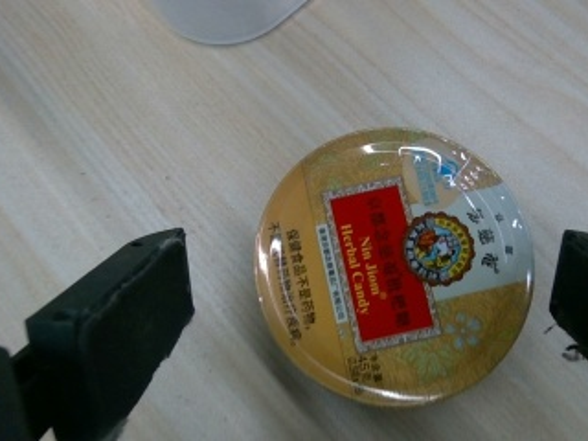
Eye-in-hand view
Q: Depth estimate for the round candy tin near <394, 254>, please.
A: 9.9 cm
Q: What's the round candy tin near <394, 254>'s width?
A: 6.8 cm
